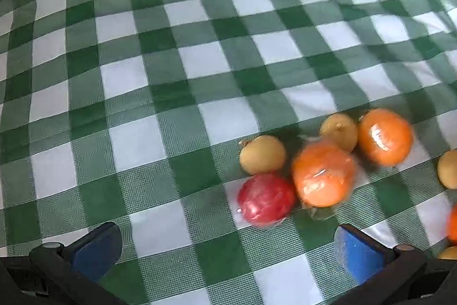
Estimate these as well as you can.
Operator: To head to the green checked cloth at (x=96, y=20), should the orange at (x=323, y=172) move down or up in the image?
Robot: up
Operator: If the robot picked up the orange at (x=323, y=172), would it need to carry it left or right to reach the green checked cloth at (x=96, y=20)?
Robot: left
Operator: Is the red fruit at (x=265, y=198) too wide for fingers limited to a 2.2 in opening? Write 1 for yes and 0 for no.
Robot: 0
